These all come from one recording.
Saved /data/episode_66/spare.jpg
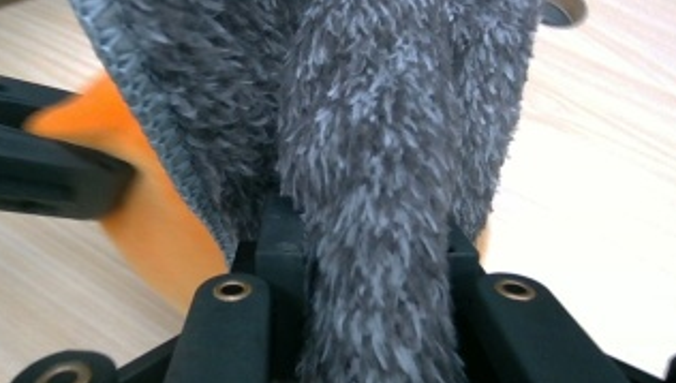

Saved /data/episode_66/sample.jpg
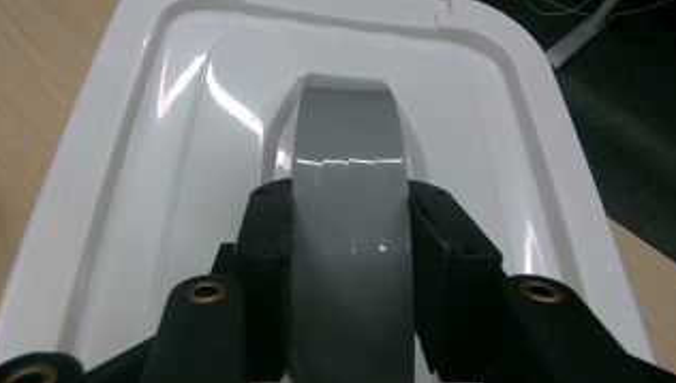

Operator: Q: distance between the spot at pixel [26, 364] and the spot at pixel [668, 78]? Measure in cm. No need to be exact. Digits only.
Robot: 214
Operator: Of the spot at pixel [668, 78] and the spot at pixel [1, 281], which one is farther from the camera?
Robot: spot at pixel [668, 78]
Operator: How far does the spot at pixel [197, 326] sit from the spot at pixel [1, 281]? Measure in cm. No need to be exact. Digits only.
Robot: 28
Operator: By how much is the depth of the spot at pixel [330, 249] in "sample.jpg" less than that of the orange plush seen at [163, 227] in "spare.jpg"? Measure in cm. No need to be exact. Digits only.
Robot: 2
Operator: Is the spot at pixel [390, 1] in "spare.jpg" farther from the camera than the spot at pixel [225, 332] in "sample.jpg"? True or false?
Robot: True
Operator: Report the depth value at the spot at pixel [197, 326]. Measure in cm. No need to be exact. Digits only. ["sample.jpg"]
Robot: 6
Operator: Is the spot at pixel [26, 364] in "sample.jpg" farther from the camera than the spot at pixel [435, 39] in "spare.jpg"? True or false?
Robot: False
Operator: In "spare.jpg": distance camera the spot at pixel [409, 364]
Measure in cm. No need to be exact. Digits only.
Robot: 7
